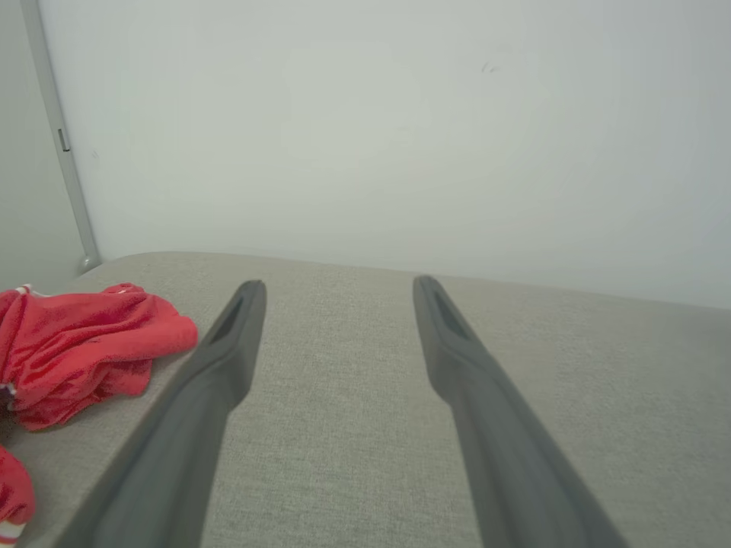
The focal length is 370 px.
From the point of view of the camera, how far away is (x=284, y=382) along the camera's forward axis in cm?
28.4

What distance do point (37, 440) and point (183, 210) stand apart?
48.1 centimetres

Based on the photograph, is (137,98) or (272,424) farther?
(137,98)

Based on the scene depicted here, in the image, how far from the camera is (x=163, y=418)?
0.215 ft

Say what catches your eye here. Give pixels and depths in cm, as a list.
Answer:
- garment [23,365]: 21.5 cm

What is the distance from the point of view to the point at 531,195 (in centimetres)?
59.0

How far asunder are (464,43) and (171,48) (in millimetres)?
418

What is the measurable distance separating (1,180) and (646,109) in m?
0.917

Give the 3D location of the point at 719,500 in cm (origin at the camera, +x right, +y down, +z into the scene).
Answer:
(22.2, 14.2, 22.9)

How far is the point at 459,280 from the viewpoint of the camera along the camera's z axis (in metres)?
0.473

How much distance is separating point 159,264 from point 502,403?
476 mm

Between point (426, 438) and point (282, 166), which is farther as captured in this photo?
point (282, 166)

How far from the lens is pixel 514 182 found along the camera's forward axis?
0.583m

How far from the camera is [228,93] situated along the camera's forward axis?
54.7 centimetres

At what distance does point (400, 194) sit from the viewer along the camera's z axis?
1.980 ft

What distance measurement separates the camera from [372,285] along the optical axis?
43.8cm

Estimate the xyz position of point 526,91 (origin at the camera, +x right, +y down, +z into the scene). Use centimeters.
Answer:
(22.9, -26.0, 52.6)

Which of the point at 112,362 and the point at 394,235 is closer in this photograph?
the point at 112,362
